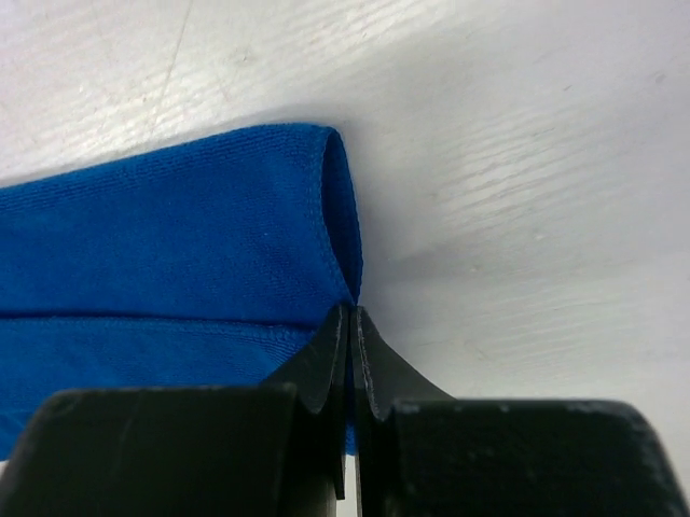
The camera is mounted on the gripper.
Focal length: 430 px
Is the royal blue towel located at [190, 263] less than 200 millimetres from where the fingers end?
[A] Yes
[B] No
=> A
